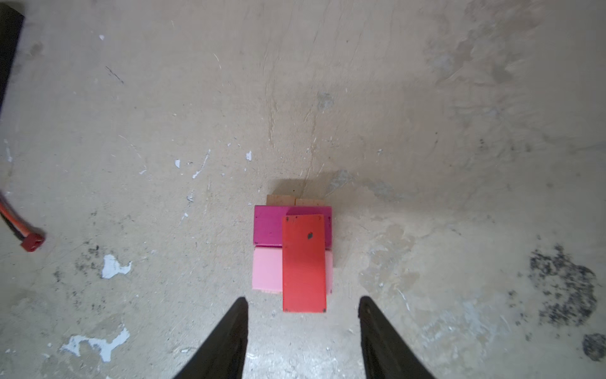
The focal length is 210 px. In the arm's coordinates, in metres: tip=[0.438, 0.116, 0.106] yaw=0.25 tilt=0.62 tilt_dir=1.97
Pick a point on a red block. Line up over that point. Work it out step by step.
Red block: pixel (303, 262)
Spot straight below the gripper: (308, 280)
Gap right in the picture ≈ -0.003 m
Gap up in the picture ≈ 0.010 m
Picture right, in the arm's axes = (cos(yaw), sin(yaw)) = (cos(0.25), sin(0.25)) = (0.969, 0.247)
Picture up, in the arm's axes = (-sin(yaw), cos(yaw)) = (-0.247, 0.969)
Move = gap right * picture right + gap up * picture up = -0.003 * (0.969, 0.247) + 0.010 * (-0.247, 0.969) = (-0.005, 0.009) m
New position = tip + move = (0.438, 0.116) + (-0.005, 0.009) = (0.433, 0.125) m
Length of the move = sqrt((-0.005)^2 + 0.009^2) = 0.010 m
Lined up before moving (within 0.02 m)? 0.010 < 0.02, so yes
